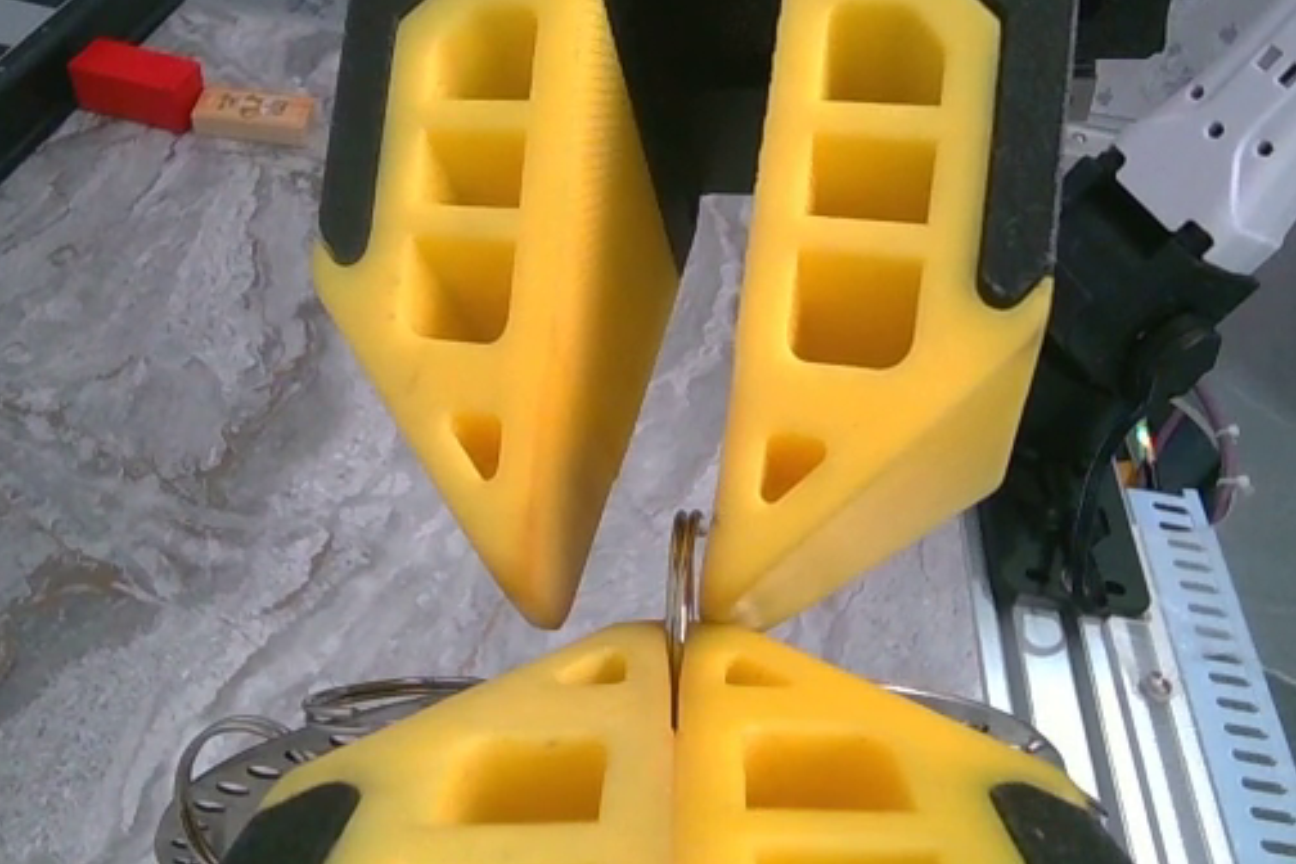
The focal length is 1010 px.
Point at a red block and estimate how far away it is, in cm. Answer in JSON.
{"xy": [124, 83], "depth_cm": 53.8}
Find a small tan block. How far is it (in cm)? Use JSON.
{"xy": [227, 111], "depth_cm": 55.3}
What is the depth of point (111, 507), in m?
0.396
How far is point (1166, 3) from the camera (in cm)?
12.1
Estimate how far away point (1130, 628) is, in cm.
43.6
